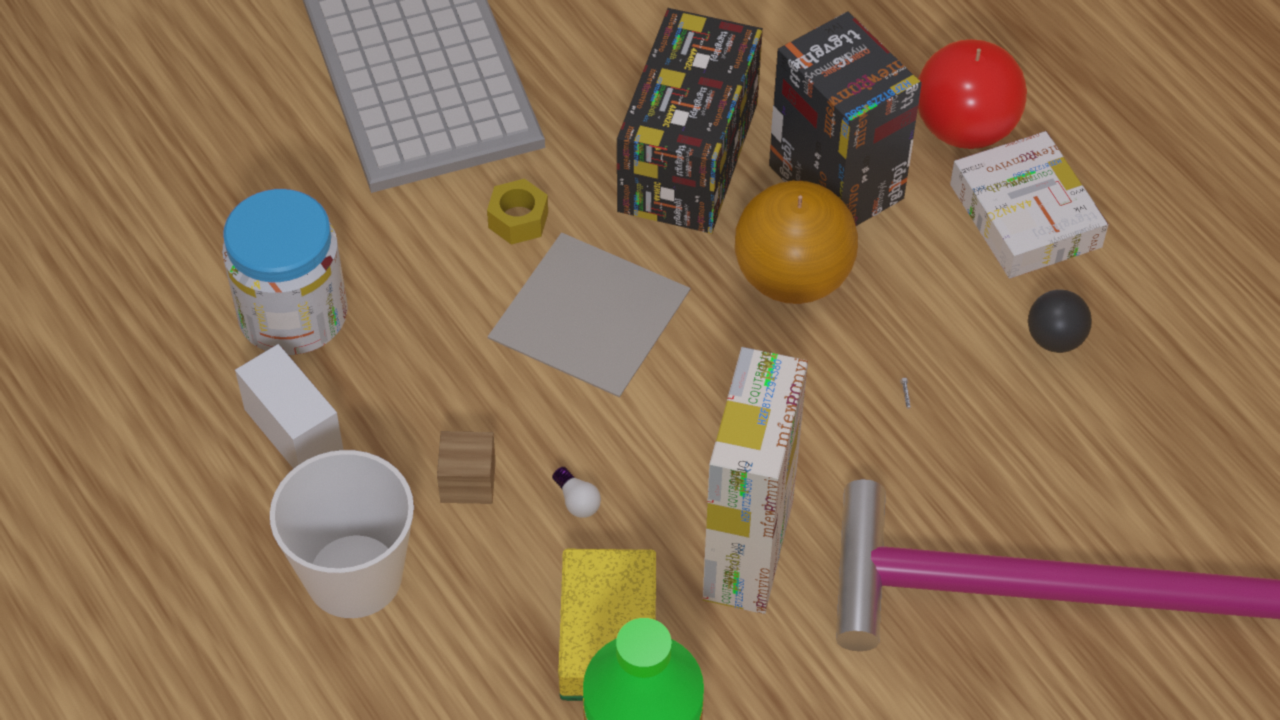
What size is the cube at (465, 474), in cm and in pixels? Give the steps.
Physical span ≈ 4.5 cm
Opposite edges: (465, 502), (467, 432)
Apparent span = √((467 − 465)² + (502 − 432)²) = 70 px
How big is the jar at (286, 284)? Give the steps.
Physical span ≈ 11.3 cm
Opposite edges: (268, 190), (300, 353)
Apparent span = √((300 − 268)² + (353 − 190)²) = 166 px
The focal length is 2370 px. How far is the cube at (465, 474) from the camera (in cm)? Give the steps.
Depth = focal length × physical span / apparent span = 2370 × 4.5 / 70 = 152.4 cm
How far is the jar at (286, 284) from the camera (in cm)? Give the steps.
Depth = focal length × physical span / apparent span = 2370 × 11.3 / 166 = 161.3 cm
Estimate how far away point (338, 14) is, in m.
1.76
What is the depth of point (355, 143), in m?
1.70
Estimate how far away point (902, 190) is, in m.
1.68
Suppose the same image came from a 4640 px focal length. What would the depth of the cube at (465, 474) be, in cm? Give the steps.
Depth = focal length × physical span / apparent span = 4640 × 4.5 / 70 = 298.3 cm
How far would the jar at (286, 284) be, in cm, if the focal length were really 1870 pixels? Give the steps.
Depth = focal length × physical span / apparent span = 1870 × 11.3 / 166 = 127.3 cm
